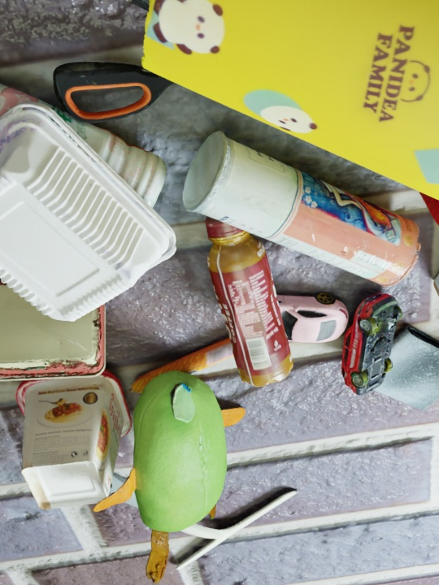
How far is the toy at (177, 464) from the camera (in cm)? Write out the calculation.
Edges: (217, 398), (146, 573)
Real size across the line of sight ≈ 21.1 cm
Size in the image = √((217 − 146)² + (573 − 398)²) = 189 px
Focal length ≈ 750 px
Distance from the camera = focal length × real size / size in the image = 750 × 21.1 / 189 = 83.7 cm
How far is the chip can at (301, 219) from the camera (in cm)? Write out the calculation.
Edges: (190, 165), (412, 266)
Real size across the line of sight ≈ 21.8 cm
Size in the image = √((412 − 190)² + (266 − 165)²) = 244 px
Distance from the camera = focal length × real size / size in the image = 750 × 21.8 / 244 = 67.0 cm
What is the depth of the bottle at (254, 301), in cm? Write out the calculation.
Edges: (219, 221), (262, 386)
Real size across the line of sight ≈ 16.6 cm
Size in the image = √((262 − 219)² + (386 − 221)²) = 171 px
Distance from the camera = focal length × real size / size in the image = 750 × 16.6 / 171 = 72.8 cm
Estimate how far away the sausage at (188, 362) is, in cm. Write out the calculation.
Edges: (131, 390), (232, 346)
Real size across the line of sight ≈ 12.2 cm
Size in the image = √((232 − 131)² + (390 − 346)²) = 110 px
Distance from the camera = focal length × real size / size in the image = 750 × 12.2 / 110 = 83.2 cm
